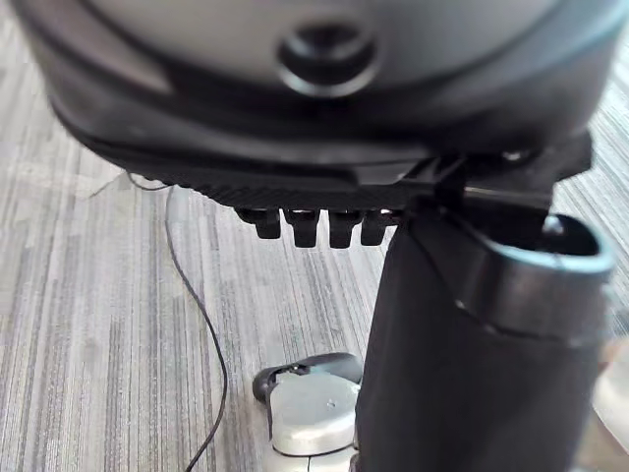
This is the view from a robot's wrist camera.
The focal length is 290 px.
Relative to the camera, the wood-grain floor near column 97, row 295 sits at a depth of 66.4 cm.
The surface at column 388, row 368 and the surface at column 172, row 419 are 66.0 cm apart.
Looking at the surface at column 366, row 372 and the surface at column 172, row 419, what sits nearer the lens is the surface at column 366, row 372.
